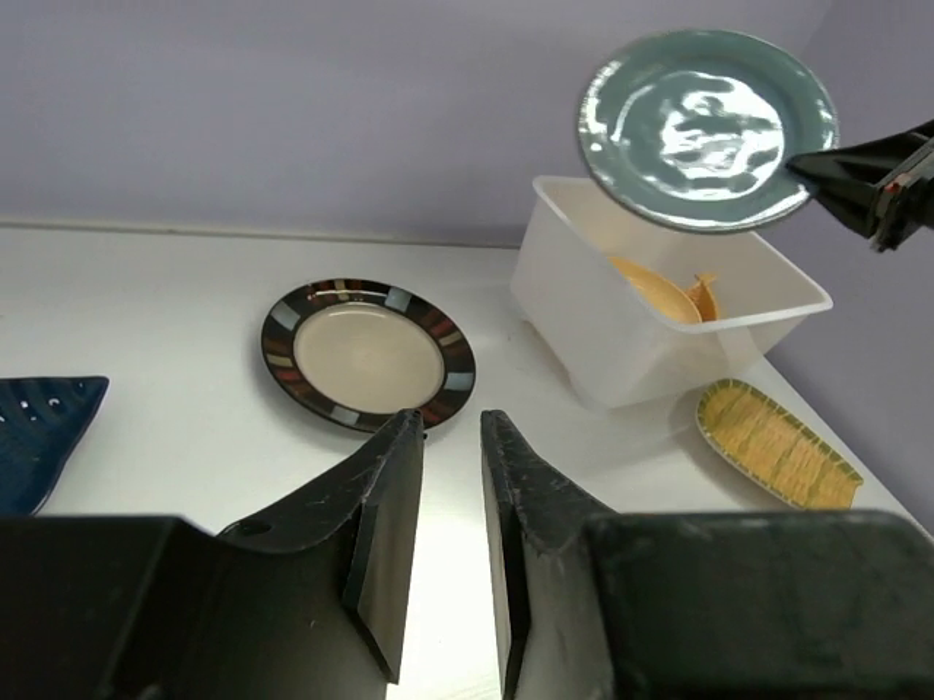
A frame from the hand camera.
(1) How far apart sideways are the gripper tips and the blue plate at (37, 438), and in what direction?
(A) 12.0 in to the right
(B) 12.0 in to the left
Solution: B
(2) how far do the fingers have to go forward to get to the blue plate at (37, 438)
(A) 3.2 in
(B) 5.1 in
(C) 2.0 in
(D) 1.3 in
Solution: B
